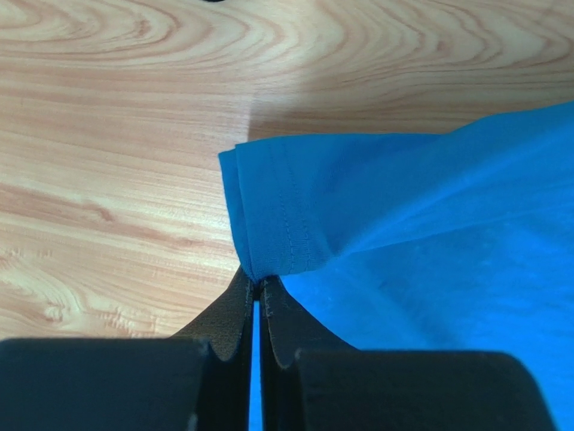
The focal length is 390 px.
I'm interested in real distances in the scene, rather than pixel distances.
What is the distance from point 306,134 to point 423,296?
0.382ft

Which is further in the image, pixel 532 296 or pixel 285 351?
pixel 532 296

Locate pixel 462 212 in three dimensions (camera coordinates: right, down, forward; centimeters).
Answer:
(8.9, -0.2, 20.3)

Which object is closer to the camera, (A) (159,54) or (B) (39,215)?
(A) (159,54)

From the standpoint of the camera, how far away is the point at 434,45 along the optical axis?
0.620ft

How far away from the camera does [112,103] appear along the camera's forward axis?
0.215m

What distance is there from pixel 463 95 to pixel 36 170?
0.823 ft

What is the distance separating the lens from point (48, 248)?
257mm

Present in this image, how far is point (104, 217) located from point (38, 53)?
0.101 meters

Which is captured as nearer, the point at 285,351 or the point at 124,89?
the point at 285,351

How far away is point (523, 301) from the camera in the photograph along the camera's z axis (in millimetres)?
227

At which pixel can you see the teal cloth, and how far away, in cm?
(446, 233), 21.4 cm

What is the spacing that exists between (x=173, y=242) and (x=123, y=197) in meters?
0.042

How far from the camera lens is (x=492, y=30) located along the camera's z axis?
7.27 inches

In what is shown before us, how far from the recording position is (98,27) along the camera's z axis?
0.200 m

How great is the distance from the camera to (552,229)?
20.9 cm

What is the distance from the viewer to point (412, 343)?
24.6 centimetres

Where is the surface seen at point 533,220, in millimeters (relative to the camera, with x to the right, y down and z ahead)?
(127, 3, 208)
